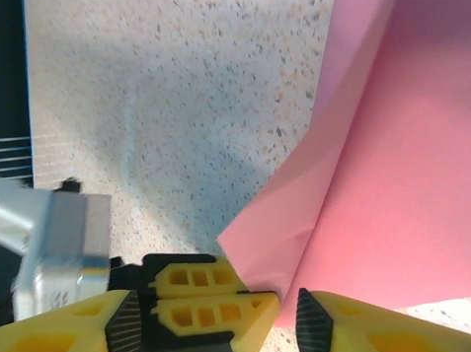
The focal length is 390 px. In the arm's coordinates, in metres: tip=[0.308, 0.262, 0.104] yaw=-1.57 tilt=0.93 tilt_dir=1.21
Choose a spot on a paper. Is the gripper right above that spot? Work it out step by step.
Paper: at (394, 210)
Spot straight below the gripper: (412, 224)
Error right in the picture ~ -0.007 m
Error up in the picture ~ 0.005 m
Picture right, in the arm's axes = (cos(yaw), sin(yaw)) = (cos(-1.57), sin(-1.57)) = (0.001, -1.000)
Picture up, in the arm's axes = (-sin(yaw), cos(yaw)) = (1.000, 0.001)
Move = error right * picture right + error up * picture up = -0.007 * (0.001, -1.000) + 0.005 * (1.000, 0.001) = (0.005, 0.007) m
New position = tip + move = (0.308, 0.262) + (0.005, 0.007) = (0.313, 0.269) m
Distance to move = sqrt(0.005**2 + 0.007**2) = 0.009 m
Lined up (within 0.02 m)? 0.009 < 0.02, so yes
